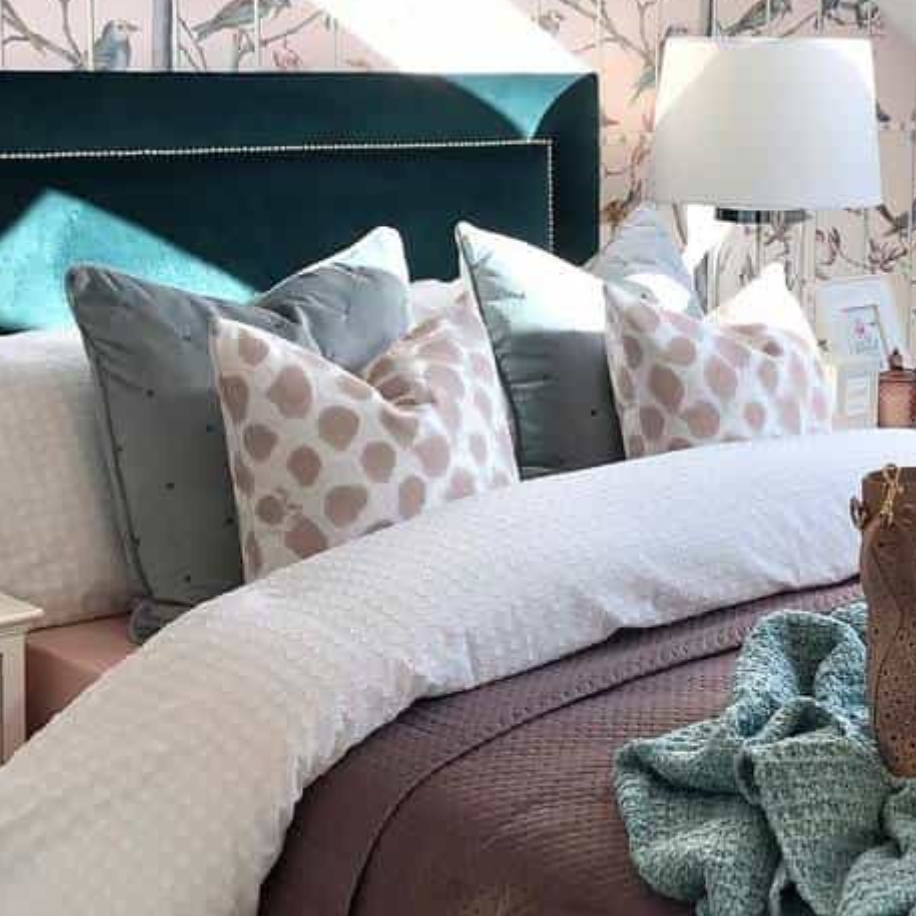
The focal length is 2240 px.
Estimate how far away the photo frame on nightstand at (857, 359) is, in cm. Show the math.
Opposite edges: (842, 278), (875, 423)
Real size ≈ 27.4 cm
Size in pixels = √((875 − 842)² + (423 − 278)²) = 149 px
Depth = focal length × real size / size in pixels = 2240 × 27.4 / 149 = 411.9 cm
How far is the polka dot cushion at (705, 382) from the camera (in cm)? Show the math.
Opposite edges: (609, 372), (828, 372)
Real size ≈ 28.7 cm
Size in pixels = 828 − 609 = 219 px
Depth = focal length × real size / size in pixels = 2240 × 28.7 / 219 = 293.6 cm
